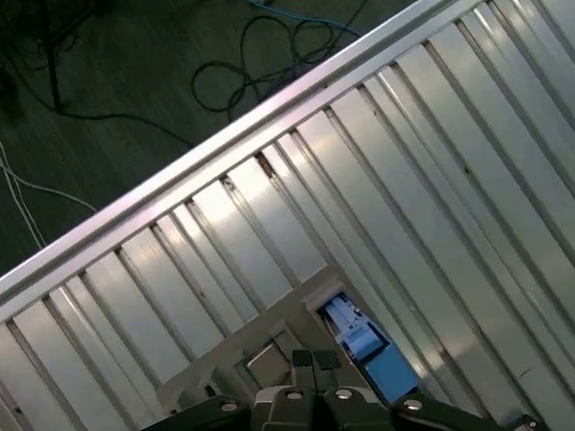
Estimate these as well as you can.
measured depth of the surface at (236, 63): 1222 mm
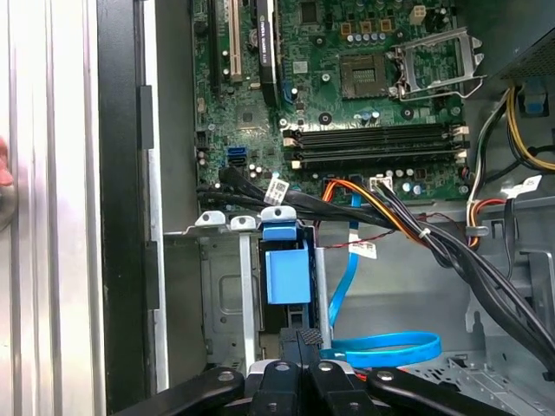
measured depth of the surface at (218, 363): 317 mm
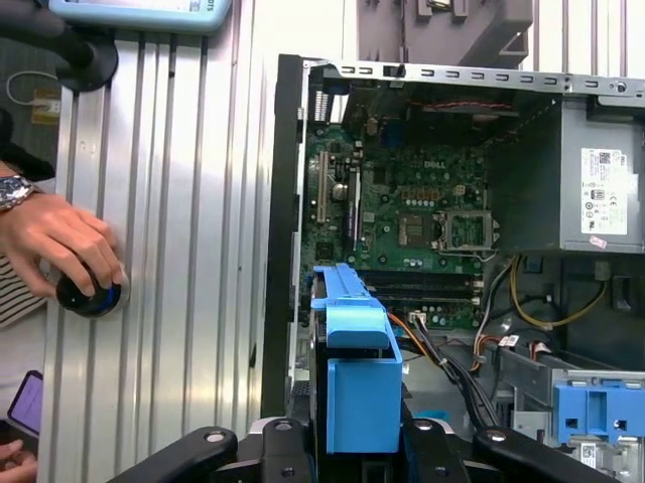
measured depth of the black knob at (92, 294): 440 mm
